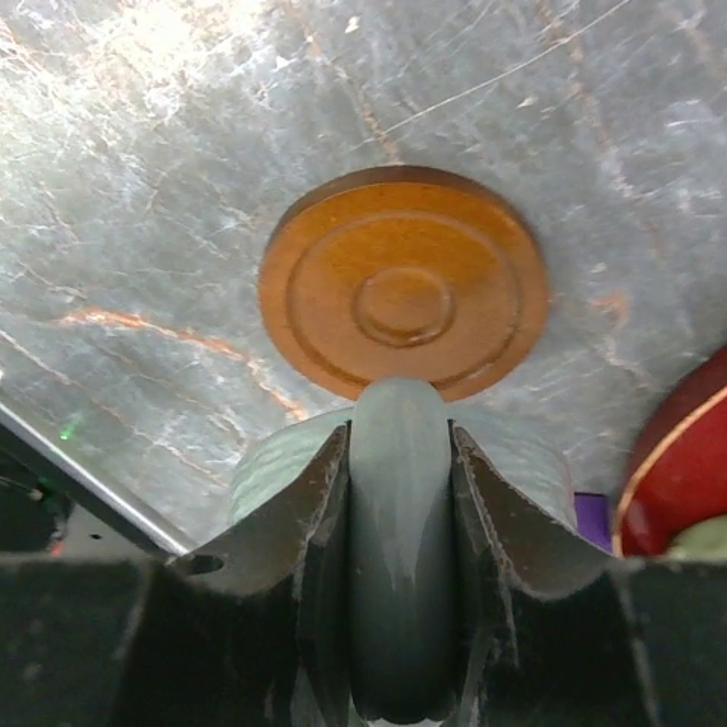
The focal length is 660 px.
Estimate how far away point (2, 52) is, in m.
0.194
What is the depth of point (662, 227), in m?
0.236
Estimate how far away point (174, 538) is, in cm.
38.9
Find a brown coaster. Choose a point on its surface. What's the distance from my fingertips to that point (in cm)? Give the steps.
Where the fingertips would meet: at (403, 439), depth ≈ 15.0 cm
Brown coaster: at (402, 287), depth ≈ 24.7 cm
Forward = object depth − fingertip depth = 24.7 − 15.0 = 9.7 cm
Right of the fingertips ≈ -0.1 cm
Down from the fingertips ≈ -4.6 cm
Distance = √(forward² + right² + down²) = √(9.7² + (-0.1)² + (-4.6)²) = 10.7 cm
